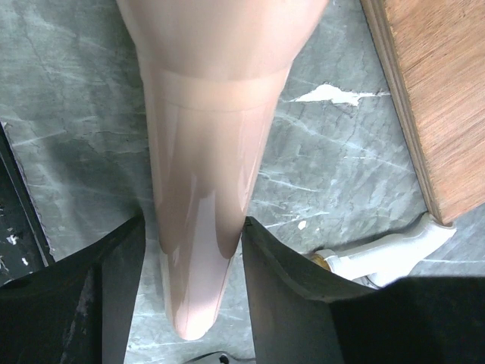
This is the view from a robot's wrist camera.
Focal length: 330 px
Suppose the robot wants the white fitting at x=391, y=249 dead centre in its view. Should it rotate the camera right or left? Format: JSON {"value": "right"}
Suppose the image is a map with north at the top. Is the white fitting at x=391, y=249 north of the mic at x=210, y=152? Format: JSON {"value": "no"}
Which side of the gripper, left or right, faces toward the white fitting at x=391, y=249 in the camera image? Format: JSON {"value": "right"}
